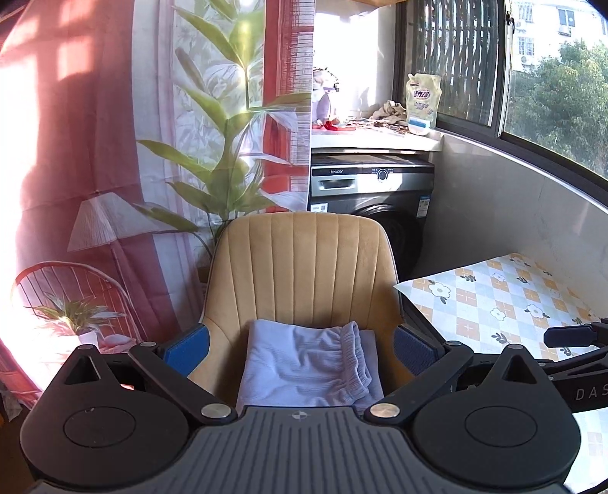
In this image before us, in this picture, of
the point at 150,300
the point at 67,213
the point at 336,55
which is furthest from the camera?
the point at 336,55

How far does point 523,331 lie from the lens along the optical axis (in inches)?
17.77

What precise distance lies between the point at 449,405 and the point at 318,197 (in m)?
0.908

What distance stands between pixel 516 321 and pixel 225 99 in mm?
762

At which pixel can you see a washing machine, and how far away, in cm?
[377,198], 102.7 cm

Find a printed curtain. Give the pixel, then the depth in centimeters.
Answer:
[113, 171], 45.7 centimeters

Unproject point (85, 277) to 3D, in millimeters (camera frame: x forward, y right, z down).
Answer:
(526, -517, 67)

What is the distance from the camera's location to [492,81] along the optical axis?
813 millimetres

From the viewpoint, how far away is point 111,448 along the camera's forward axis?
0.038 metres

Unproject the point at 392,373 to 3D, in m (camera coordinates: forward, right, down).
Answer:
(0.551, 0.192, 0.271)

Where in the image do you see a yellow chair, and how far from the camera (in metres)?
(305, 263), 0.647 metres

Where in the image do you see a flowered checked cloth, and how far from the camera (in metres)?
(508, 302), 0.532 metres

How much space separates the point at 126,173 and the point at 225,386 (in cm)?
51.8

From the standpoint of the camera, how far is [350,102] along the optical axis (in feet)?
4.300

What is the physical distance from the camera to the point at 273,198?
65.8cm

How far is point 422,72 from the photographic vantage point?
1.162 m

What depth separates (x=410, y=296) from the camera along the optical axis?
560 mm

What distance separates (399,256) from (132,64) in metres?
1.204

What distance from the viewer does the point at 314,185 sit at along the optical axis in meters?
0.916

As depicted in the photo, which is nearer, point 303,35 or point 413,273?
point 303,35

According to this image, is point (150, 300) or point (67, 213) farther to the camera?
point (150, 300)
